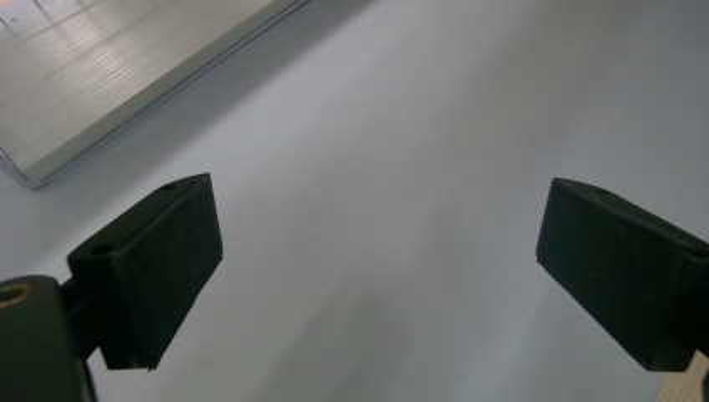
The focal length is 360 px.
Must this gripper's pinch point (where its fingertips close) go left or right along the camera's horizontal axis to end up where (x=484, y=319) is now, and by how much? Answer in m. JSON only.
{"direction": "right", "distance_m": 0.039}

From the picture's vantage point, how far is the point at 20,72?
22.5 centimetres

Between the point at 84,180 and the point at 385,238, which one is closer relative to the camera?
the point at 385,238

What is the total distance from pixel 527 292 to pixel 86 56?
0.285 meters

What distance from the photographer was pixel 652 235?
0.210ft

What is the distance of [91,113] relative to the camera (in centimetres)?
19.9

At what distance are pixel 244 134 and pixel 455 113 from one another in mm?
115

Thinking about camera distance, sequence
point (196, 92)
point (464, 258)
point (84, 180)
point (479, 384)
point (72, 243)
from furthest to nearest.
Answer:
point (196, 92) > point (84, 180) > point (72, 243) > point (464, 258) > point (479, 384)

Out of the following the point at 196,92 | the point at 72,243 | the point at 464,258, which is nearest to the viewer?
the point at 464,258

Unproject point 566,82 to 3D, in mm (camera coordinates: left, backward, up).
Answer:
(-117, -200, 66)

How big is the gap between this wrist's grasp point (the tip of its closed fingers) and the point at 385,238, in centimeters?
4.9

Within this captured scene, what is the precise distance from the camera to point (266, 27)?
0.248m

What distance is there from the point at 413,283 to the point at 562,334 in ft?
0.185

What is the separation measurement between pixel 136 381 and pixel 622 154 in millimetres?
232

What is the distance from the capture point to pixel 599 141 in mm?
177

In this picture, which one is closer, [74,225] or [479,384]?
[479,384]

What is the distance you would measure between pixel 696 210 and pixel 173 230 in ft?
0.660

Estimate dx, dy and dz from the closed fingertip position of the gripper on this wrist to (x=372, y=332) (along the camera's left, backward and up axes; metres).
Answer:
(0.003, -0.026, -0.048)

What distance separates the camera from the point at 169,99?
0.220 metres

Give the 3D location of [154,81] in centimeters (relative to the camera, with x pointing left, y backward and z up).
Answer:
(11.6, -20.9, 6.9)

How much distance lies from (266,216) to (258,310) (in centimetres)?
4.4

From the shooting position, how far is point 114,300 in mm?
68

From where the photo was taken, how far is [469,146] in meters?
0.182

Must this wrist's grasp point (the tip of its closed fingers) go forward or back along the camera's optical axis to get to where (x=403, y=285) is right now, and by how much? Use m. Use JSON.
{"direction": "forward", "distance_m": 0.035}

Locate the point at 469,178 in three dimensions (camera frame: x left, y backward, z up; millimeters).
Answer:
(-54, -172, 11)

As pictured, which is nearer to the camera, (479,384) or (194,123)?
(479,384)

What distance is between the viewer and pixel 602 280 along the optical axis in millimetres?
75
